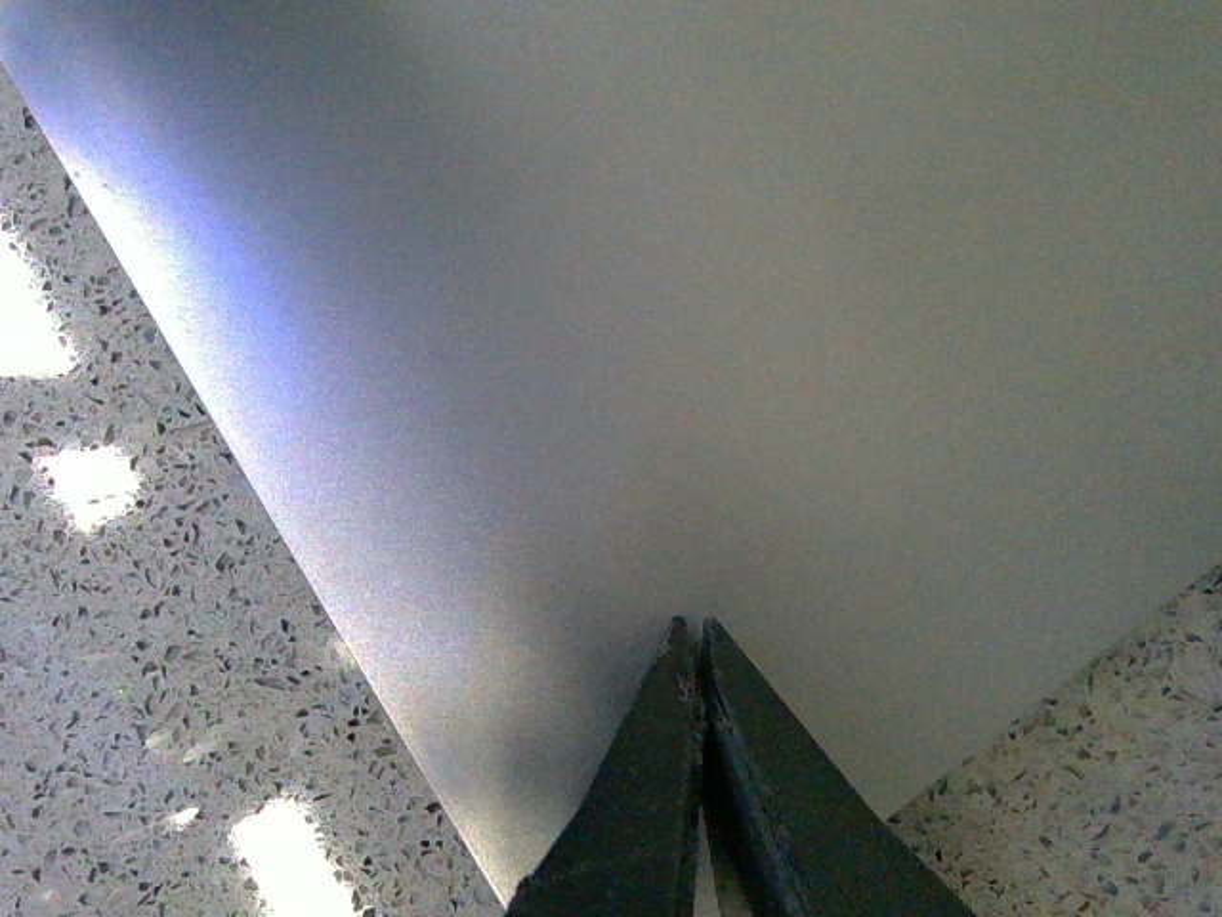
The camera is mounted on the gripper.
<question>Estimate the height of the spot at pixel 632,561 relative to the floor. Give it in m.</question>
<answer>0.02</answer>
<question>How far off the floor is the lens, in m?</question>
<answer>0.14</answer>
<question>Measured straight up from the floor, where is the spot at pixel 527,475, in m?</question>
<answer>0.02</answer>
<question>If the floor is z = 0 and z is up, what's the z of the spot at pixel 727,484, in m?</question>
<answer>0.02</answer>
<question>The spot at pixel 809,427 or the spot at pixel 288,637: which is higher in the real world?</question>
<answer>spot at pixel 809,427</answer>
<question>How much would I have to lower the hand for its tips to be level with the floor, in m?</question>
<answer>0.04</answer>
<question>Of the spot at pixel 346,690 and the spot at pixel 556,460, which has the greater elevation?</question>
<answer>spot at pixel 556,460</answer>
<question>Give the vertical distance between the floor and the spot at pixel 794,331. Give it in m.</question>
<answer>0.02</answer>
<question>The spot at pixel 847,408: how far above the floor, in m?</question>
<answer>0.02</answer>
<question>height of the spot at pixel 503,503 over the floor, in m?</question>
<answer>0.02</answer>
